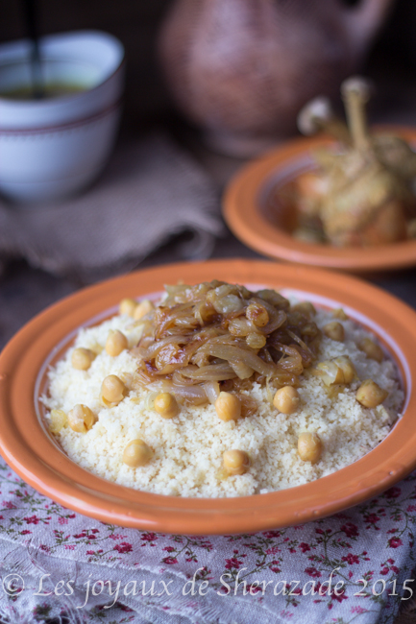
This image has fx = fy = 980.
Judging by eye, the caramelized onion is 461 mm from the camera.
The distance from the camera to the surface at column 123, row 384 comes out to 465 mm.
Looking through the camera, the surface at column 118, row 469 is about 437 mm away.
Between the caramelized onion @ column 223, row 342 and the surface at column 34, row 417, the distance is 96 mm.
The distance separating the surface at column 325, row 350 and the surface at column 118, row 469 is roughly 119 mm.
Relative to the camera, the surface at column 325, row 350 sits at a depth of 483 mm.
